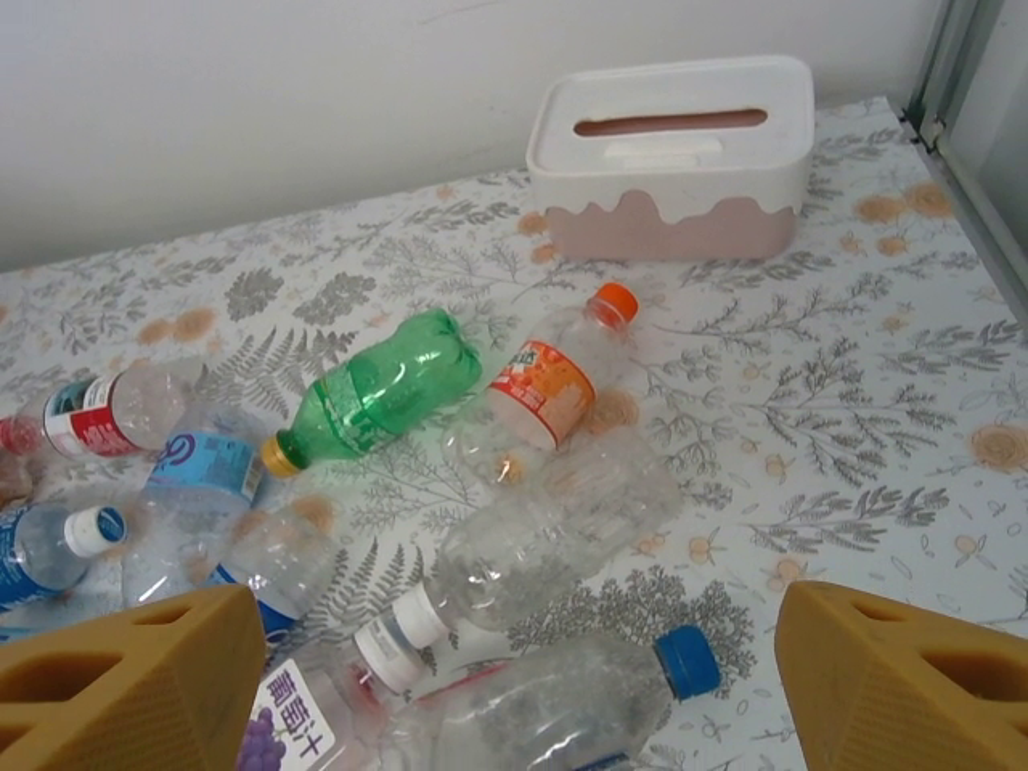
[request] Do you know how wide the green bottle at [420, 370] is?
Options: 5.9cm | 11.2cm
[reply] 5.9cm
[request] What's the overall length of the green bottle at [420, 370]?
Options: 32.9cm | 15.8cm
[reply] 15.8cm
